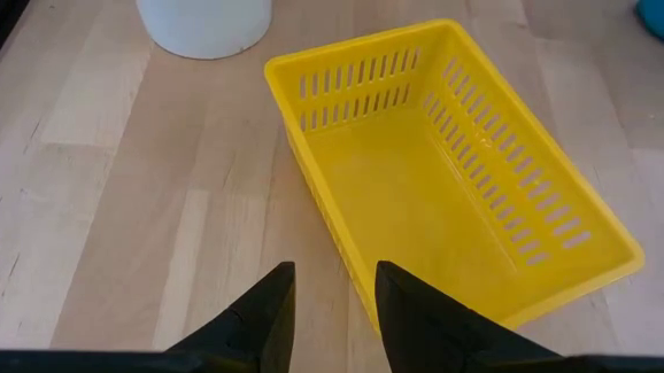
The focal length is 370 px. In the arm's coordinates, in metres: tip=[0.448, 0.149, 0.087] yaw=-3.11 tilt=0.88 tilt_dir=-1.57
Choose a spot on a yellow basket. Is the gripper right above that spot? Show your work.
Yellow basket: at (526, 207)
Spot straight below the gripper: (313, 336)
Error right in the picture: about 0.109 m
Error up in the picture: about 0.059 m
Picture right, in the arm's axes = (cos(yaw), sin(yaw)) = (cos(-3.11), sin(-3.11)) = (-1.000, -0.032)
Picture up, in the arm's axes = (-sin(yaw), cos(yaw)) = (0.032, -1.000)
Move = error right * picture right + error up * picture up = 0.109 * (-1.000, -0.032) + 0.059 * (0.032, -1.000) = (-0.107, -0.062) m
Goal = tip + move = (0.448, 0.149) + (-0.107, -0.062) = (0.341, 0.087) m
Length of the move = sqrt((-0.107)^2 + (-0.062)^2) = 0.124 m
Lined up (within 0.02 m)? 0.124 >= 0.02, so no
